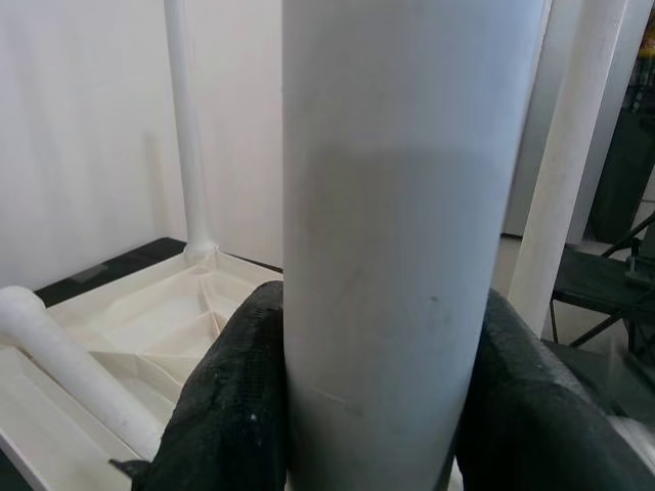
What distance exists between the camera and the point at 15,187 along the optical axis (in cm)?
53.3

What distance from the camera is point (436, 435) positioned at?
2.48 inches

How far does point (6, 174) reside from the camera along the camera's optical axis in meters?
0.521

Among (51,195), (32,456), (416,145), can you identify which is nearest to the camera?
(416,145)

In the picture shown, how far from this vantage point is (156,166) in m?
0.728

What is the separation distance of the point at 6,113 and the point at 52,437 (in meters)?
0.402

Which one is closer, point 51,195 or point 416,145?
point 416,145

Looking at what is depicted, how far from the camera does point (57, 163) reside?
1.888ft

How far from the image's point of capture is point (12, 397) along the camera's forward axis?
1.235ft

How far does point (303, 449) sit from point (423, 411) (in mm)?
21

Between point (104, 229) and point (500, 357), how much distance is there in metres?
0.718

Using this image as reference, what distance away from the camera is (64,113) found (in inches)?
22.53

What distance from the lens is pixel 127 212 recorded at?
27.37 inches

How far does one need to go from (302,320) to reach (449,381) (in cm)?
2.3

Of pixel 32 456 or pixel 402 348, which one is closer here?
pixel 402 348

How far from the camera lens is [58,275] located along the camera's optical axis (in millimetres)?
608

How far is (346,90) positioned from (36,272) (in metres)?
0.671

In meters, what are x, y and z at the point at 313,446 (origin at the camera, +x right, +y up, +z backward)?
(-0.003, -0.032, -0.065)

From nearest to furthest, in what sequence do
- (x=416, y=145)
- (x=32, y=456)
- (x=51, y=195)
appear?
1. (x=416, y=145)
2. (x=32, y=456)
3. (x=51, y=195)

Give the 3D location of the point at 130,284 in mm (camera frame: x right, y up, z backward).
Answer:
(-269, -55, -556)

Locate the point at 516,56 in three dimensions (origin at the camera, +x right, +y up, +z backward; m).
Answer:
(0.025, 0.025, -0.055)
